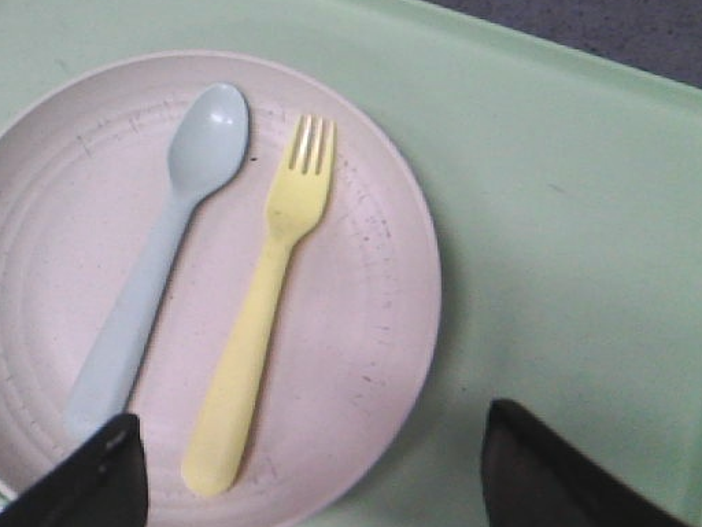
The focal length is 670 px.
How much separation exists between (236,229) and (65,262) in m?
0.07

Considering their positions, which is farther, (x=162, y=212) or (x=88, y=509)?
(x=162, y=212)

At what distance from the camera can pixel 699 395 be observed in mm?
284

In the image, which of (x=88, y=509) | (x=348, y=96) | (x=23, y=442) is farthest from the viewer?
(x=348, y=96)

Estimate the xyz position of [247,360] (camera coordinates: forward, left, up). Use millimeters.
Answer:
(266, 41, -38)

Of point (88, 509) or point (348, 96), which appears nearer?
point (88, 509)

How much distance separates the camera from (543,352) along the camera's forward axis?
0.936ft

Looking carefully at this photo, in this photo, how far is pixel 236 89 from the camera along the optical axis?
0.949 ft

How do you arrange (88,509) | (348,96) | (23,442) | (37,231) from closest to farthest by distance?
1. (88,509)
2. (23,442)
3. (37,231)
4. (348,96)

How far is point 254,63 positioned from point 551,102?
0.14 meters

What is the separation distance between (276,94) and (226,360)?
0.12 meters

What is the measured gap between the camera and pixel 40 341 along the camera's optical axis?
0.872ft

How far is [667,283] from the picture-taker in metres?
0.30

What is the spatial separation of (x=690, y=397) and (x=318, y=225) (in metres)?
0.17

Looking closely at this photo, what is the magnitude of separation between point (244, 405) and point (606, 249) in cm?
16.8

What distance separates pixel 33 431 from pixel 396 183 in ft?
0.56

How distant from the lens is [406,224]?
0.28 m

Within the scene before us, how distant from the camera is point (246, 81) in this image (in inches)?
11.45

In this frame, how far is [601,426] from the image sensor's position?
27.9cm

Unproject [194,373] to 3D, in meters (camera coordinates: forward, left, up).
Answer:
(0.268, 0.063, -0.044)

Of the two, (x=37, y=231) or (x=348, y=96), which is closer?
(x=37, y=231)

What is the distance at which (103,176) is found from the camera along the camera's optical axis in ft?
0.95

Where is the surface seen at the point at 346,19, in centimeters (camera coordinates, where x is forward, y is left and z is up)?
(32.2, 0.2, 11.5)
